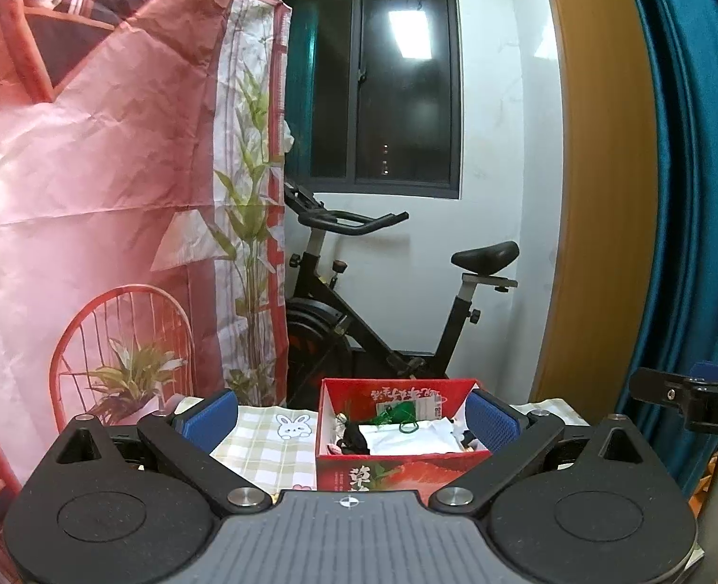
Report the depth value at the red cardboard box at (337,473). Say it as you would aloud.
Forty-four centimetres.

So how far away from us is the wooden panel at (597,201) in this picture? Say it as you would aloud.
Seventy-six centimetres.

how far is it the white cloth at (413,442) to the black exercise bike at (355,323)
Say it as you would aloud.
Eighty-six centimetres.

Length of the straight line joining the wooden panel at (597,201) and the checked bunny-print cloth at (261,442)? Say it as you would aloud.
Ninety-nine centimetres.

Now determine: point (296,417) or the checked bunny-print cloth at (261,442), which is farther from the camera?
Point (296,417).

